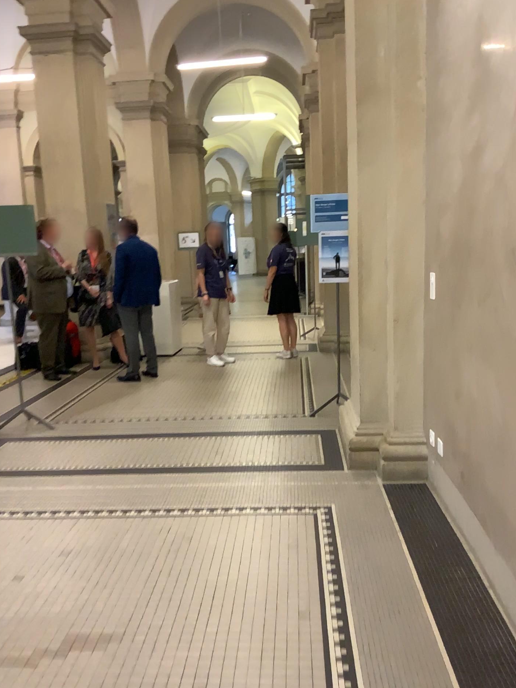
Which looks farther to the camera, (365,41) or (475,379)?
(365,41)

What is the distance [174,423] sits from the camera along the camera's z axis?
4689 mm

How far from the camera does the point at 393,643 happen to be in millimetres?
2087

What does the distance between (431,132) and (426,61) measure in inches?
14.5

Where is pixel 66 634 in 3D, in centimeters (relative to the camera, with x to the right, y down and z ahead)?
(-71, 108, 221)

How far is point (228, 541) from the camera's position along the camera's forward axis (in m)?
2.88

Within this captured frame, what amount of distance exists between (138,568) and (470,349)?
1760 millimetres

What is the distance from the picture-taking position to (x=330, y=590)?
2.41 meters

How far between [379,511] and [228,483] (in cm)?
94

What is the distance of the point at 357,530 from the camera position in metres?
2.92

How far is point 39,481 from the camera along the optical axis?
12.1 ft

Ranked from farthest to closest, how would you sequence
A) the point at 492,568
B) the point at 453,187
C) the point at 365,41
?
the point at 365,41 > the point at 453,187 > the point at 492,568

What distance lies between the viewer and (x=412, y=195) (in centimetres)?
323

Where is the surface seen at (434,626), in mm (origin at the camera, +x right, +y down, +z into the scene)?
(645, 1032, 2159)

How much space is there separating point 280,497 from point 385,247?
5.16 feet

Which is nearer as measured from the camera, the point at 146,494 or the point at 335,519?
the point at 335,519

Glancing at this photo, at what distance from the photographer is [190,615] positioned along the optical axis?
2.29m

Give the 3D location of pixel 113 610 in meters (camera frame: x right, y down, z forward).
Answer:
(-0.57, 1.05, 2.34)

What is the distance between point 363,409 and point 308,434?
0.59 metres

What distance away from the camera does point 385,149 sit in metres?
3.32

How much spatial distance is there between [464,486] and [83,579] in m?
1.75

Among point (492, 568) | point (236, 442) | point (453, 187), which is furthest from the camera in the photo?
point (236, 442)

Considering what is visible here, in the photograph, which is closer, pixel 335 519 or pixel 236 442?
pixel 335 519
